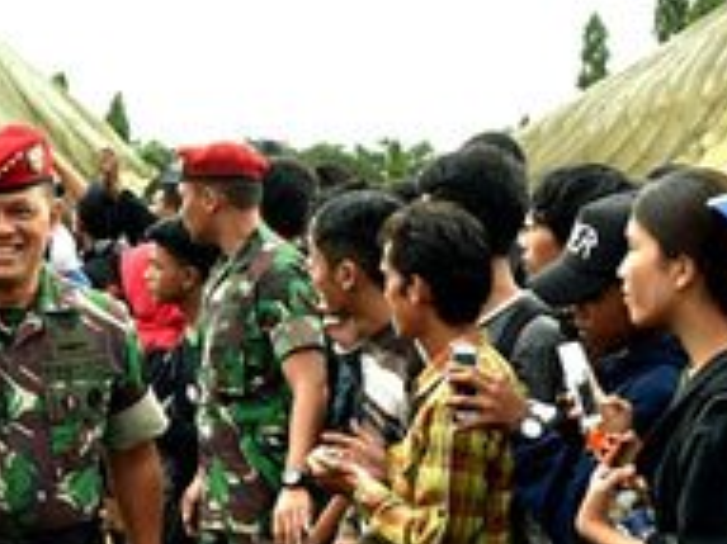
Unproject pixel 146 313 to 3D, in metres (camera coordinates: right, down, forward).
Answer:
(-1.23, 0.24, 8.83)

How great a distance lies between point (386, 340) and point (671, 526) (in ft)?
6.84

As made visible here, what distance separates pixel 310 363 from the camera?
6.38 m

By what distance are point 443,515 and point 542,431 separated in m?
0.36

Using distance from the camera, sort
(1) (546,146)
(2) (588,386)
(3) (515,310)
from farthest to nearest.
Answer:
1. (1) (546,146)
2. (3) (515,310)
3. (2) (588,386)

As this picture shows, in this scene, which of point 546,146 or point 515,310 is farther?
point 546,146

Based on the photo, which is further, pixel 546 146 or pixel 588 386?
pixel 546 146

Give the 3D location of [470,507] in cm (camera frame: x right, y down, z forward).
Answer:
(29, 66, 445)

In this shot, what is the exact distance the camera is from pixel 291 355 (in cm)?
643

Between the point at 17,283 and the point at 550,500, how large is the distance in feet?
5.61

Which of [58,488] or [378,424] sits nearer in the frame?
[58,488]

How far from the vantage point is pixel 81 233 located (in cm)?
1207

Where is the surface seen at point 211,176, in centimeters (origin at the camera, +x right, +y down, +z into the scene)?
(-68, -43, 699)

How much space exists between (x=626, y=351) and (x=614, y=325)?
0.11 metres

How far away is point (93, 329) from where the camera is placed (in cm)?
491

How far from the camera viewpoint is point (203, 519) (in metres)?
7.00

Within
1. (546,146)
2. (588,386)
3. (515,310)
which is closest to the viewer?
(588,386)

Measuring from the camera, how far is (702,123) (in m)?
13.6

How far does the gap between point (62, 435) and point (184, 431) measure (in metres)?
3.47

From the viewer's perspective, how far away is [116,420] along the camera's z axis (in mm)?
5032

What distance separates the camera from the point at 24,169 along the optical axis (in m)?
4.76

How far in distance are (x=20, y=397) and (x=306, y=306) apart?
2073 mm

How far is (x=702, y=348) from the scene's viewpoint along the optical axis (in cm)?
422
